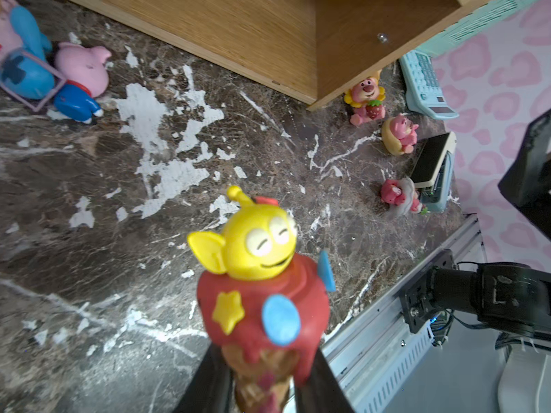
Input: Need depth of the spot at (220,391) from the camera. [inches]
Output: 2.4 inches.
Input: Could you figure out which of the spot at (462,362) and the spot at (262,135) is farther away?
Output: The spot at (462,362).
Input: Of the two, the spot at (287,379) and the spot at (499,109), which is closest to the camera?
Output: The spot at (287,379).
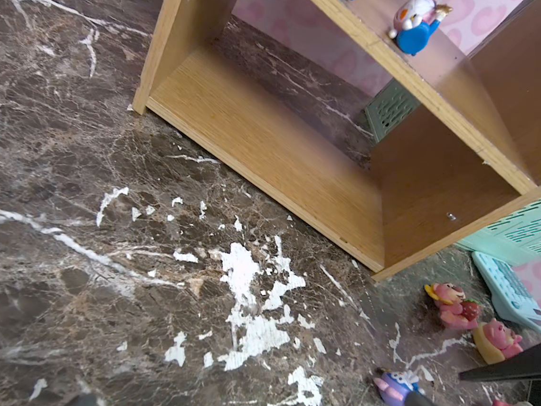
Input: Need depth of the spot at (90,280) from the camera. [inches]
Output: 8.0 inches.
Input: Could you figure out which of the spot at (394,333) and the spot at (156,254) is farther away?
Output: The spot at (394,333).
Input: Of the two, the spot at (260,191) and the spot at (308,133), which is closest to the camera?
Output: The spot at (260,191).
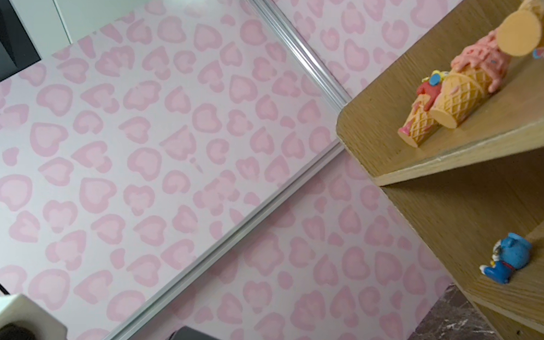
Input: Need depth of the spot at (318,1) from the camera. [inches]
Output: 33.3 inches.
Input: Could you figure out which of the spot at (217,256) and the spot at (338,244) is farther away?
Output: The spot at (338,244).
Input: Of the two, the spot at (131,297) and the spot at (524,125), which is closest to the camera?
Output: The spot at (524,125).
